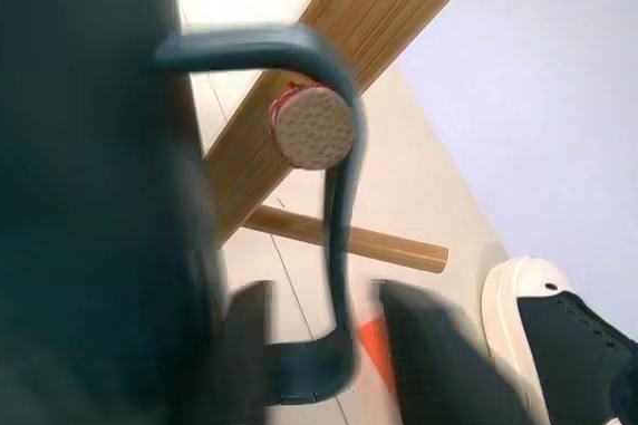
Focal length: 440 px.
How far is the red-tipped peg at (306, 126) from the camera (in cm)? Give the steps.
Physical span: about 1.2 cm
Endpoints: (270, 126), (351, 126)
Span in pixels = 351 - 270 = 81 px
Distance from the camera = focal length * physical span / span in pixels = 440 * 1.2 / 81 = 6.5 cm
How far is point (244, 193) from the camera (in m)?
0.141
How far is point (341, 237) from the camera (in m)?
0.085
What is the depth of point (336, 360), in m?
0.098
